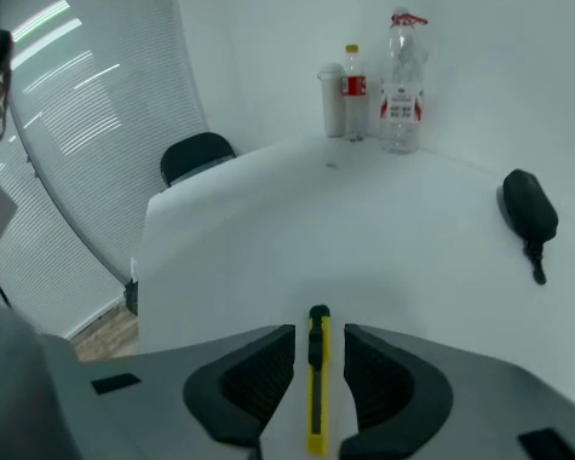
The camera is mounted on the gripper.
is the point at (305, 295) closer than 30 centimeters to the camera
Yep.
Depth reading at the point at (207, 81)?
94.0 centimeters.
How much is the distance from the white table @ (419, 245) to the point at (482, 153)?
28.3 centimeters.
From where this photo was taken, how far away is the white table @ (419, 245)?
17.2 centimeters.
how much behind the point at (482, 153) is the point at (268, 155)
26.4 centimeters.
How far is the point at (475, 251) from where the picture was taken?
14.2 centimeters.
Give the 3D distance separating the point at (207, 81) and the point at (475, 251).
142.7 centimeters.
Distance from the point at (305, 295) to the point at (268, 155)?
41.6 centimeters.
